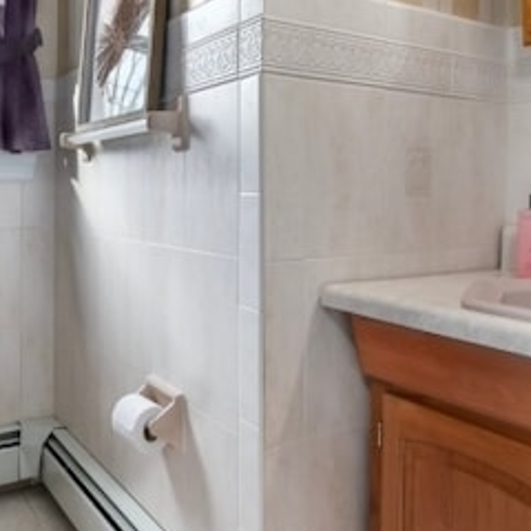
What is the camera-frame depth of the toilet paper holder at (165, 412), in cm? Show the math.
Edge pixels: (153, 375), (159, 447)
True size across the view ≈ 16.6 cm
Size in pixels = sqrt((159 - 153)^2 + (447 - 375)^2) = 72 px
Focal length ≈ 620 px
Depth = focal length * true size / size in pixels = 620 * 16.6 / 72 = 142.9 cm
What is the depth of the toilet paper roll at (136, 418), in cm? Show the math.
Edge pixels: (145, 386), (145, 449)
True size across the view ≈ 14.5 cm
Size in pixels = 449 - 386 = 63 px
Depth = focal length * true size / size in pixels = 620 * 14.5 / 63 = 142.7 cm
